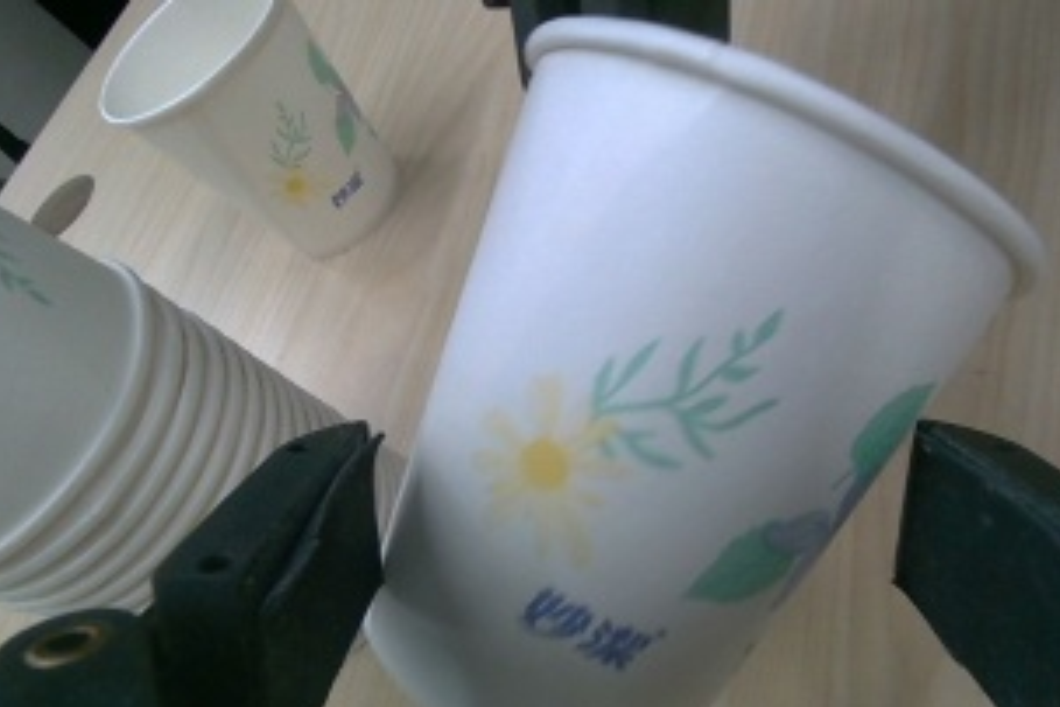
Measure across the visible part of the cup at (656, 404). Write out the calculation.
Actual size ≈ 5.4 cm
Edges: (471, 264), (830, 537)
Apparent size = √((830 - 471)² + (537 - 264)²) = 451 px
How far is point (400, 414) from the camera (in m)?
0.24
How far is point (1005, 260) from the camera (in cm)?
7.3
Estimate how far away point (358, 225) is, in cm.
28.4
